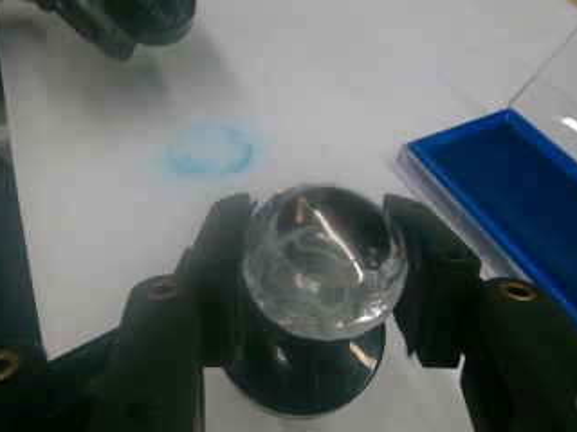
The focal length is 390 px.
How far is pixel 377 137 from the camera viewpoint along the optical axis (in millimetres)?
252

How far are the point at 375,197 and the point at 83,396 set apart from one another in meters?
0.186

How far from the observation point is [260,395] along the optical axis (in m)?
0.096

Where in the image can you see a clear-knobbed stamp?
(321, 270)

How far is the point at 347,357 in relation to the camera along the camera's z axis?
9.9 centimetres

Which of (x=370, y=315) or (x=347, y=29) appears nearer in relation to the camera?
(x=370, y=315)

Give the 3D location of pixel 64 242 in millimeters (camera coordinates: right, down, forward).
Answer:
(-111, 13, 192)

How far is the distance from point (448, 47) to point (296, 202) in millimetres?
299

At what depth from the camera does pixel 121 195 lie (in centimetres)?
21.1

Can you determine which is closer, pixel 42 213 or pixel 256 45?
pixel 42 213

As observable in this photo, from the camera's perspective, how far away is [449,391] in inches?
6.48

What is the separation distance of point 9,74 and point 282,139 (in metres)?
0.194

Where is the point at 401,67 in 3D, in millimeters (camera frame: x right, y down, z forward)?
(86, -114, 300)

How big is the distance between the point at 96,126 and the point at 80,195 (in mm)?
55

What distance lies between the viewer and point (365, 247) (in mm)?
85

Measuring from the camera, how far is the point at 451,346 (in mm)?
81

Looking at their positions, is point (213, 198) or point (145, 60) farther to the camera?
point (145, 60)

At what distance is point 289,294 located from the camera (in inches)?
3.27
